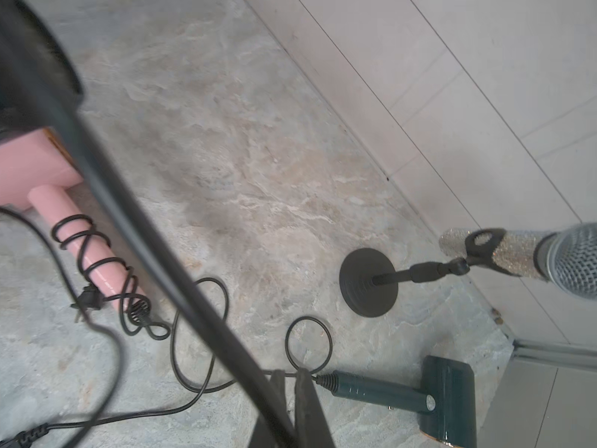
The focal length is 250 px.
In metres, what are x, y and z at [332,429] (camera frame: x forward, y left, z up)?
(0.366, -0.050, -0.290)

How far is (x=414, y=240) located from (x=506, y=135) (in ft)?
0.712

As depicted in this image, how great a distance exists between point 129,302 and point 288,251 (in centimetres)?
23.1

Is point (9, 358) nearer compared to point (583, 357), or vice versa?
point (9, 358)

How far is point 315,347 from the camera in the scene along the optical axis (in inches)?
15.43

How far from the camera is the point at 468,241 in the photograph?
31.2cm

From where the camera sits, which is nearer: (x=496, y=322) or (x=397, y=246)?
(x=397, y=246)

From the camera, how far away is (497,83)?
1.212 feet

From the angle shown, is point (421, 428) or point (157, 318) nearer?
point (157, 318)

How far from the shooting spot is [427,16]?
379mm

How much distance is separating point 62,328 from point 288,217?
336 millimetres

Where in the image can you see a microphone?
(596,260)

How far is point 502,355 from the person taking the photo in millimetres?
532

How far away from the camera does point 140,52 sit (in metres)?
0.427

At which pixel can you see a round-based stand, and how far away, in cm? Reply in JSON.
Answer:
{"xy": [367, 280], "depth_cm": 44.0}

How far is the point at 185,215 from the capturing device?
37.7cm

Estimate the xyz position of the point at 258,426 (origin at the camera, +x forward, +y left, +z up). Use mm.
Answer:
(65, 11, -51)

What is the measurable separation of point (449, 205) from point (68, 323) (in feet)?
2.107

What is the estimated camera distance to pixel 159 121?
1.325 feet
